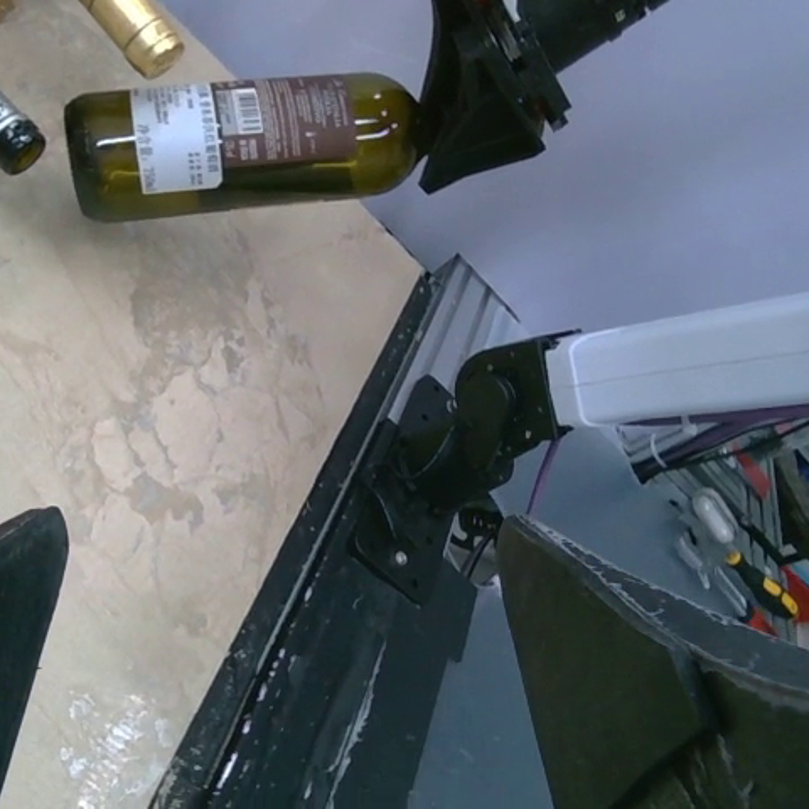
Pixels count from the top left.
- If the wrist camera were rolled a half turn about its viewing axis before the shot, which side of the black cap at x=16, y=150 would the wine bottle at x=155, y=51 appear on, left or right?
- left
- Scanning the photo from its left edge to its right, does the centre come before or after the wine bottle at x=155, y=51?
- after
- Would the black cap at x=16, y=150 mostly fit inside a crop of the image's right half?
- no
